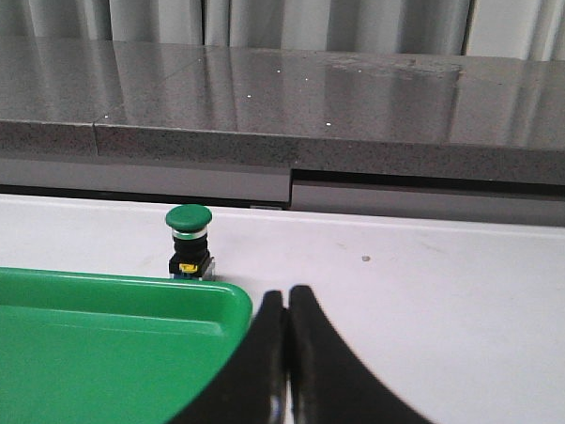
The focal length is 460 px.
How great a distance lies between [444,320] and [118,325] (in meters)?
0.268

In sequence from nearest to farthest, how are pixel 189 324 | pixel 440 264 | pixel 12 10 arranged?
pixel 189 324, pixel 440 264, pixel 12 10

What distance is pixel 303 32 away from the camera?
1001 millimetres

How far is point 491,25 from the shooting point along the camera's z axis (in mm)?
967

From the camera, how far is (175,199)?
0.574 m

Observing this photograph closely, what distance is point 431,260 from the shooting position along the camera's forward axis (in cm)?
47.1

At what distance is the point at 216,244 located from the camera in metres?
0.487

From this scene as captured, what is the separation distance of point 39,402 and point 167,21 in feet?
2.966

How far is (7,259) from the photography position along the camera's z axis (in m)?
0.454

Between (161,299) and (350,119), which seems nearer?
(161,299)

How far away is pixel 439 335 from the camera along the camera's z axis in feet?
1.242

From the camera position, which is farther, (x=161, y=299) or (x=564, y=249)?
(x=564, y=249)

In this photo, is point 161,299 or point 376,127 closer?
point 161,299

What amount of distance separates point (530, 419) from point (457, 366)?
5.6cm

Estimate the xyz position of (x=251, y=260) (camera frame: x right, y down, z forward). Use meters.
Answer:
(-0.030, 0.049, 0.463)

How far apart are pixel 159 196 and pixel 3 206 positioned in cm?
17.8

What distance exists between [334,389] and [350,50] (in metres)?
1.057

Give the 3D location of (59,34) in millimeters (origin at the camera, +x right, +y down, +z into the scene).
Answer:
(-511, -407, 1057)

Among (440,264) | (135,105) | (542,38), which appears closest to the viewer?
(440,264)

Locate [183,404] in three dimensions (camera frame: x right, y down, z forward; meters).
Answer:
(-0.065, 0.126, 0.311)

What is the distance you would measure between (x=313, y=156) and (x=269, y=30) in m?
0.626

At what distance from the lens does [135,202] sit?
56.5 centimetres

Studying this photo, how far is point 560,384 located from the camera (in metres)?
0.338
